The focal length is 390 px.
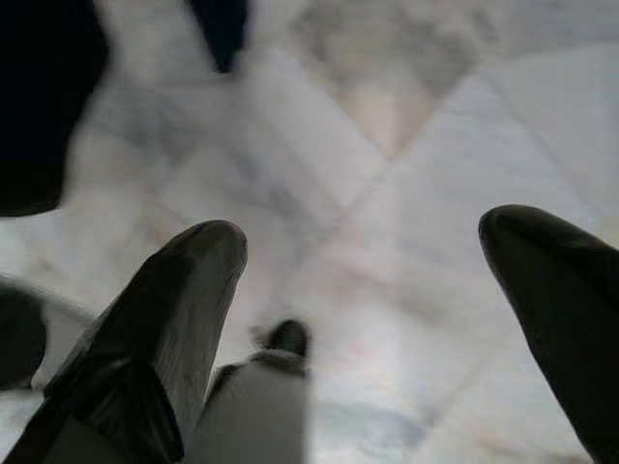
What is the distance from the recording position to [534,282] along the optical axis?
3.17 inches

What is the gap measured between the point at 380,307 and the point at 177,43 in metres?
0.67

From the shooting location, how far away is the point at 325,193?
2.037 feet

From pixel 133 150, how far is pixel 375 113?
48.8 centimetres

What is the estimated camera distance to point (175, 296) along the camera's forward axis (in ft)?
0.21

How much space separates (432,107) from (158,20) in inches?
24.13

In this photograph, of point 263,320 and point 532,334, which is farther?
point 263,320

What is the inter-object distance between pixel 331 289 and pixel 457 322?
0.655 ft

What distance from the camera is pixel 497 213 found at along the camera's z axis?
0.10 m

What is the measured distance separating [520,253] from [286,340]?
539 mm

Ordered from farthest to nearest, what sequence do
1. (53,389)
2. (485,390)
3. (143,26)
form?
(143,26)
(485,390)
(53,389)

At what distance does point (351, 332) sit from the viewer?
1.990ft

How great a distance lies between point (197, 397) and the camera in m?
0.07

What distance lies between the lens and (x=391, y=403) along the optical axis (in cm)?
59.7

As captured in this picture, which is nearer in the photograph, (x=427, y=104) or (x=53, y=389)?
(x=53, y=389)

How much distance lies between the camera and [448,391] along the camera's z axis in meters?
0.59

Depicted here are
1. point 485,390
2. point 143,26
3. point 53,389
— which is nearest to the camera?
point 53,389

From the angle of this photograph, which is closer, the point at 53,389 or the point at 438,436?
the point at 53,389

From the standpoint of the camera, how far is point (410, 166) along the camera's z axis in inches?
24.15

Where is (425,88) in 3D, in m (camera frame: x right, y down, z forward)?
(0.180, -0.222, 0.621)

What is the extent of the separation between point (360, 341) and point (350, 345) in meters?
0.02

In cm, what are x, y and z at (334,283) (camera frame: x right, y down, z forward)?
(3.4, 9.0, 61.1)

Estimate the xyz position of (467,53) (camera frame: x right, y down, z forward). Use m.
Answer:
(0.251, -0.281, 0.627)
